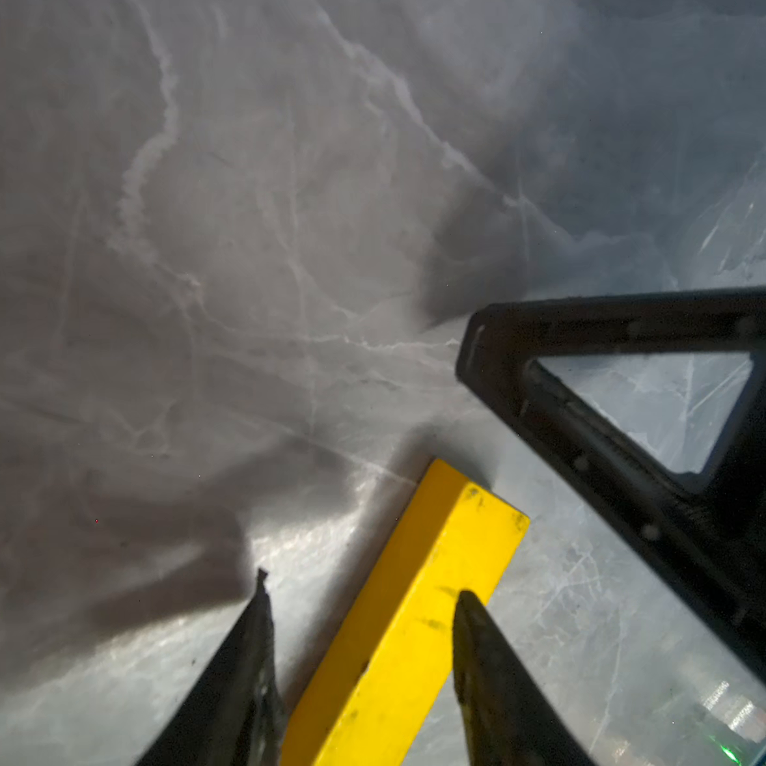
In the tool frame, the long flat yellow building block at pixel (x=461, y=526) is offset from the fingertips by 23 millimetres right, 6 millimetres up and 18 millimetres forward.
